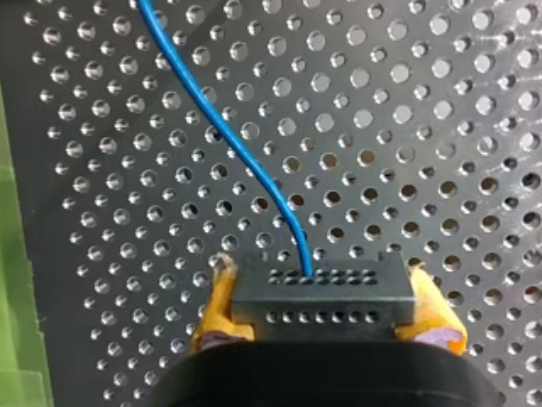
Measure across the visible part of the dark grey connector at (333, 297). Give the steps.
Physical size: about 4.4 cm
Edges: (232, 297), (412, 297)
Size in the image = 412 - 232 = 180 px
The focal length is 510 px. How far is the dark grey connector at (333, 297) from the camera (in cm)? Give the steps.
Depth = focal length * physical size / size in the image = 510 * 4.4 / 180 = 12.5 cm
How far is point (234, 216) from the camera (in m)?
0.282
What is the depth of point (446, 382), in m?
0.089
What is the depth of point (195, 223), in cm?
28.6
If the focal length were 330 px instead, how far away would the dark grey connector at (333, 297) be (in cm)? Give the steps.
Depth = focal length * physical size / size in the image = 330 * 4.4 / 180 = 8.1 cm
